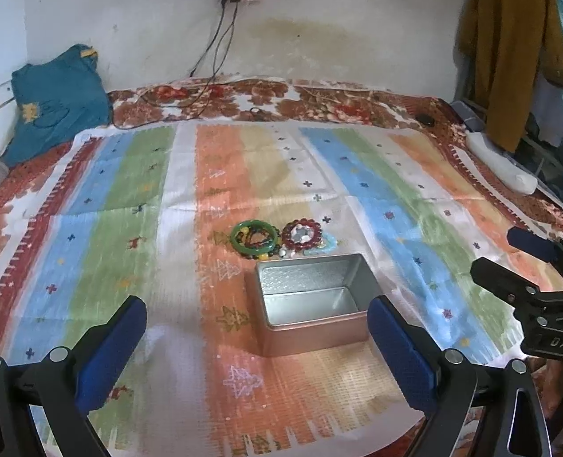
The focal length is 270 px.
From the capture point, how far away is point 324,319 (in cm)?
26.6

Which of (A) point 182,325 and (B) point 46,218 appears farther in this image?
(B) point 46,218

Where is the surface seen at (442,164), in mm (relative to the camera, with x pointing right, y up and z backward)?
(563, 216, -806)

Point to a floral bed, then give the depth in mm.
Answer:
[341,103], 995 mm

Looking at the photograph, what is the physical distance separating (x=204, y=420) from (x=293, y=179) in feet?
1.59

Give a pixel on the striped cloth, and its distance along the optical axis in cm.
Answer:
(119, 241), 38.6 cm

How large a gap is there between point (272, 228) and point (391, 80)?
1115 millimetres

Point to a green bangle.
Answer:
(254,236)

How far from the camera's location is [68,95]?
672 mm

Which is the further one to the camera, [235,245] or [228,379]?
[235,245]

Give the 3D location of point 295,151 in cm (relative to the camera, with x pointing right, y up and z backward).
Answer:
(3.9, 20.0, -69.1)

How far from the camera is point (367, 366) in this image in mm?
284

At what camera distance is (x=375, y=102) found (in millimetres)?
1047

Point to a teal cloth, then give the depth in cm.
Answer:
[57, 99], 64.0 cm

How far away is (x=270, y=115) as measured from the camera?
88.1 cm

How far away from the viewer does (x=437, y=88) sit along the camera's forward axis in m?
1.14

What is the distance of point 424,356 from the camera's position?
0.233 feet

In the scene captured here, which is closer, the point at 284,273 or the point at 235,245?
the point at 284,273

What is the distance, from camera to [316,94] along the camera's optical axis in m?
1.00

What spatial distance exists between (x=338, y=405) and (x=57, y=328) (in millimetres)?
354

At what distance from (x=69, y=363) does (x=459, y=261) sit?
57.5 cm

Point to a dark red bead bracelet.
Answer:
[301, 235]
